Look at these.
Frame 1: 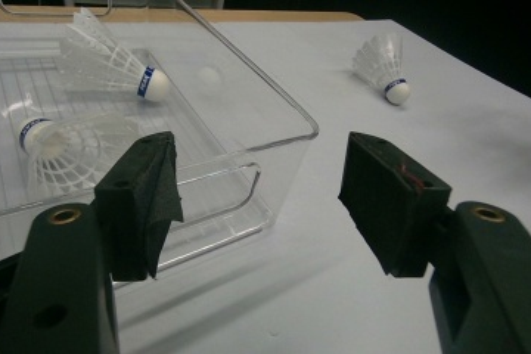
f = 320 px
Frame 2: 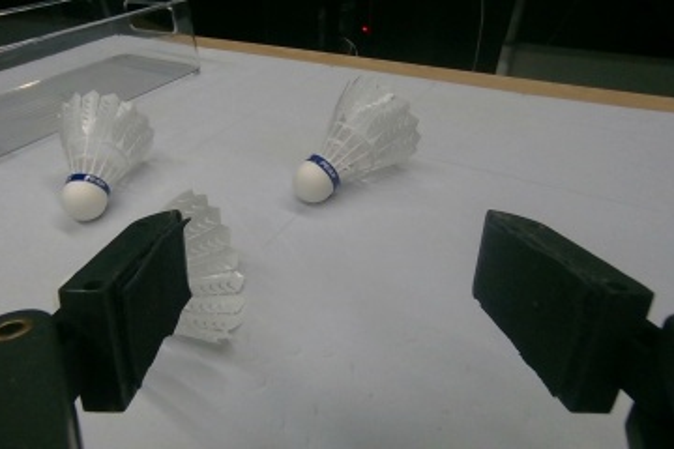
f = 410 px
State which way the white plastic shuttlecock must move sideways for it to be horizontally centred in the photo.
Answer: Right.
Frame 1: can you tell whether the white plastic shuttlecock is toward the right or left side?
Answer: Right.
